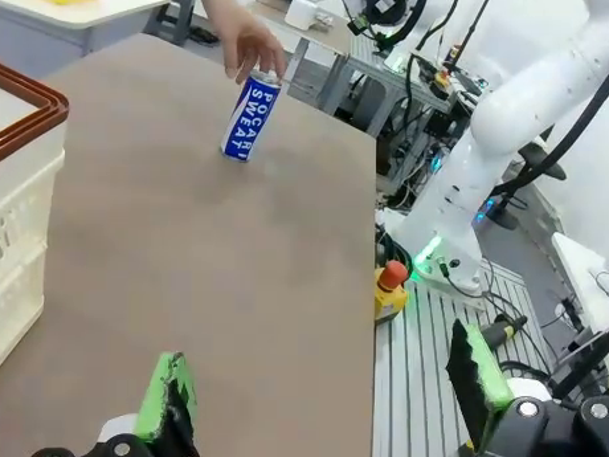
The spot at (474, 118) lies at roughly 802 millimeters from the camera.
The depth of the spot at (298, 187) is 745 millimeters.
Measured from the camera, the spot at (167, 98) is 791 millimeters away.
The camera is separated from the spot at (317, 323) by 528 millimeters.
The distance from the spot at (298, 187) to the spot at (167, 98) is 284 millimeters.
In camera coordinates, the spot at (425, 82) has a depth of 2517 millimeters.
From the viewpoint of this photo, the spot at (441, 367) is 756 millimeters away.
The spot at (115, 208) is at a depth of 526 millimeters.
